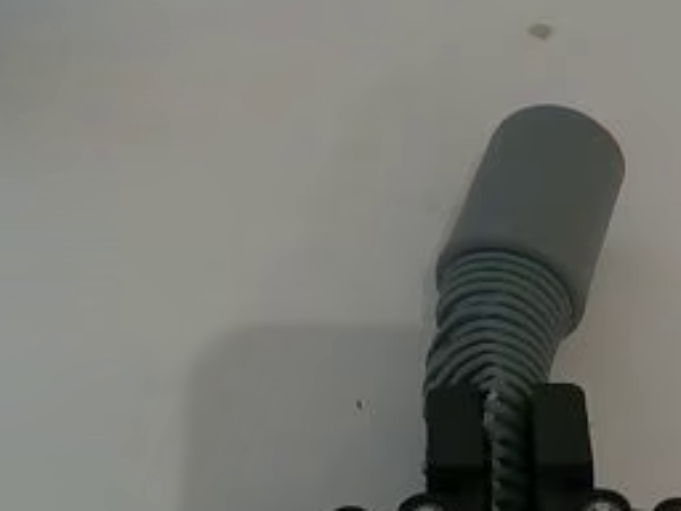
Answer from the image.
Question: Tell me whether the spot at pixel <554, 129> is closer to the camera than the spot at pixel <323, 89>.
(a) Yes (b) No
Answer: a

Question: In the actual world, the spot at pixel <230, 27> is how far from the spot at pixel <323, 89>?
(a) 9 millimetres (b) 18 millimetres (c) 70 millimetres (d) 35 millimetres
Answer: d

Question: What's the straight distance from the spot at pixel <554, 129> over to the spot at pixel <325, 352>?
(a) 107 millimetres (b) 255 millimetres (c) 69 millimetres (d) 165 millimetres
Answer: c

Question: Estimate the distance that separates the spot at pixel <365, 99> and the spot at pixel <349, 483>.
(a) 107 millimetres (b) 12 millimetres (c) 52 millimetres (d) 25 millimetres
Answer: a

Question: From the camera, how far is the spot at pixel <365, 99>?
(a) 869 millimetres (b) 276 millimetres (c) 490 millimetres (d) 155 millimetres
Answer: b

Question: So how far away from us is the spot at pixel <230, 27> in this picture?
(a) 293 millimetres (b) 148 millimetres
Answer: a

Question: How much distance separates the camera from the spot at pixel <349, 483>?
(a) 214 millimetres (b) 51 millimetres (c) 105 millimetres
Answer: a

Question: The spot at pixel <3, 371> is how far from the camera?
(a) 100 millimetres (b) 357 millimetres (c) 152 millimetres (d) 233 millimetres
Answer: d

